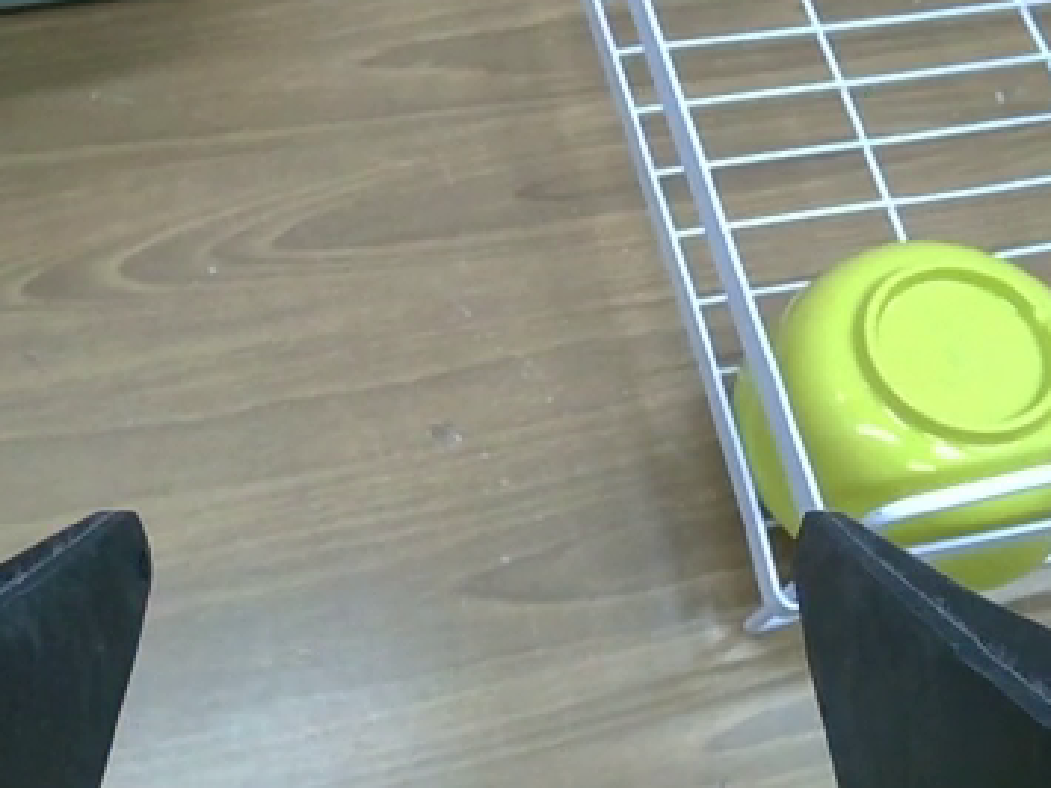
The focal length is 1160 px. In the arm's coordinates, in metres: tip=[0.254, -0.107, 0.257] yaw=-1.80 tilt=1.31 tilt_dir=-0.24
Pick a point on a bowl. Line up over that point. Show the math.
Bowl: pixel (934, 365)
Where the gripper would land: (445, 772)
Error right in the image ≈ 0.133 m
Error up in the image ≈ 0.098 m
Image right, in the arm's axes = (cos(yaw), sin(yaw)) = (cos(-1.80), sin(-1.80)) = (-0.227, -0.974)
Image up, in the arm's axes = (-sin(yaw), cos(yaw)) = (0.974, -0.227)
Move = error right × image right + error up × image up = 0.133 × (-0.227, -0.974) + 0.098 × (0.974, -0.227) = (0.065, -0.152) m
Goal = tip + move = (0.254, -0.107) + (0.065, -0.152) = (0.319, -0.259) m
Length of the move = √(0.065² + (-0.152)²) = 0.165 m
Lined up already (within 0.02 m)? 0.165 ≥ 0.02, so no
